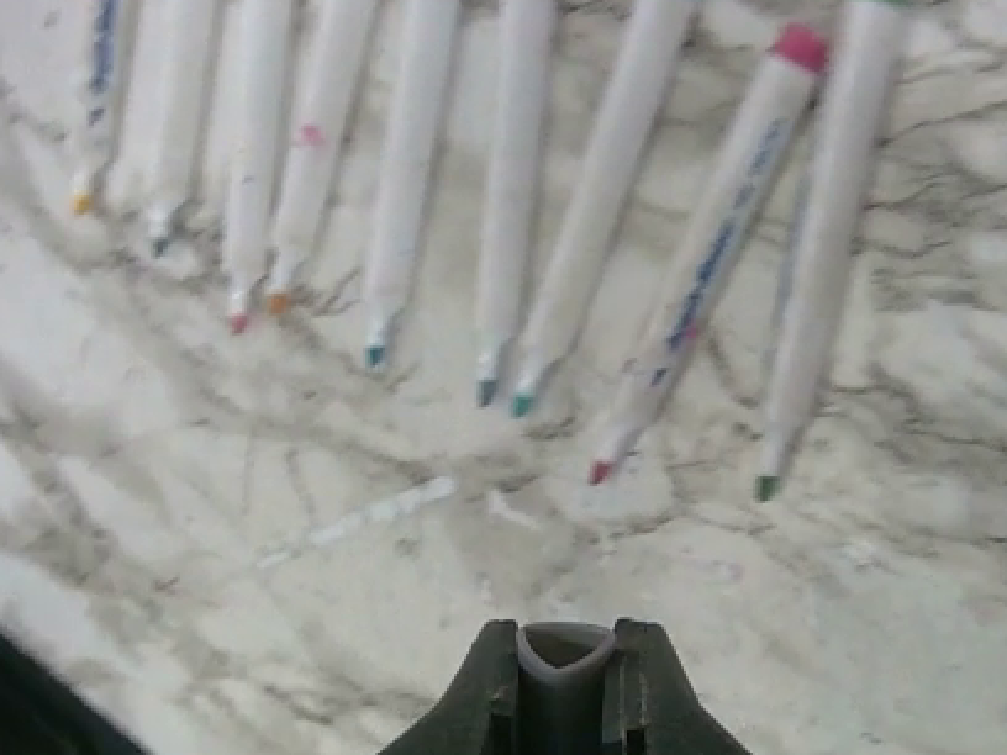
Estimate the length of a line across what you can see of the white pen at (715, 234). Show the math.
Actual size ≈ 11.2 cm
Opposite edges: (605, 478), (809, 28)
Apparent size = √((809 - 605)² + (478 - 28)²) = 494 px
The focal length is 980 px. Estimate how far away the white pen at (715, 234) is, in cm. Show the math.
Distance from the camera = focal length · actual size / apparent size = 980 · 11.2 / 494 = 22.2 cm
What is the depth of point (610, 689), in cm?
11.3
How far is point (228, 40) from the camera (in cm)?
27.7
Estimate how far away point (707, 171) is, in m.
0.221
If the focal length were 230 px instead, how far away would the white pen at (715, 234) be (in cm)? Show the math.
Distance from the camera = focal length · actual size / apparent size = 230 · 11.2 / 494 = 5.2 cm
